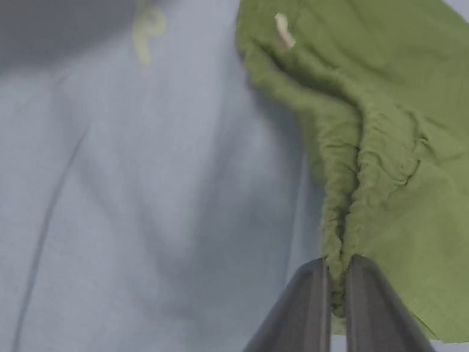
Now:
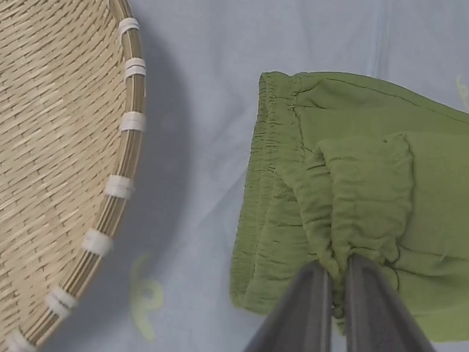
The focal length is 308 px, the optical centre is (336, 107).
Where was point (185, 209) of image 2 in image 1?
out of view
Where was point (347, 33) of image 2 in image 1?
out of view
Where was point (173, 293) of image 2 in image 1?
[177, 23]
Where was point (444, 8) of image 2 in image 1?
out of view
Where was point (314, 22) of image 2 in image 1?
out of view
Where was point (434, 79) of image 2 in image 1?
out of view
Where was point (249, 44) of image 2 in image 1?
out of view
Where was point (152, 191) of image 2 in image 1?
out of view
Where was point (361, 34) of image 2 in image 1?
out of view
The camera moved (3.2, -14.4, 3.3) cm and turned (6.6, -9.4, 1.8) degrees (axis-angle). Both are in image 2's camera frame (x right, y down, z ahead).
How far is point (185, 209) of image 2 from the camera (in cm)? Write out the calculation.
In image 1: out of view, so can't triangulate
Estimated depth ≈ 18.5 cm
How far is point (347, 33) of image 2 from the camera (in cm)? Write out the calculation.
In image 1: out of view, so can't triangulate
Estimated depth ≈ 33.1 cm
